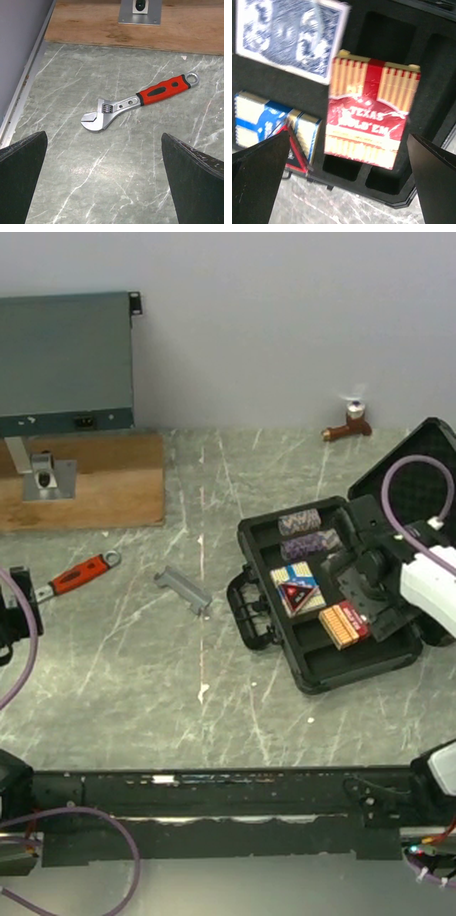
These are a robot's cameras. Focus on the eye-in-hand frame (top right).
Counting only the direction the gripper points, the blue patterned card box @ (x=287, y=35) is ahead of the jaw tips by 6.8 centimetres.
The lateral shift required before the jaws line up with the red triangle @ (x=294, y=154) is 5.7 centimetres to the left.
The left/right gap between the gripper fingers and the blue patterned card box @ (x=287, y=35) measures 4.9 centimetres to the left.
The off-center distance of the blue-yellow card box @ (x=270, y=123) from the gripper centerline is 8.1 centimetres to the left.
The estimated depth of the red triangle @ (x=294, y=154) from the camera is 20.8 centimetres.
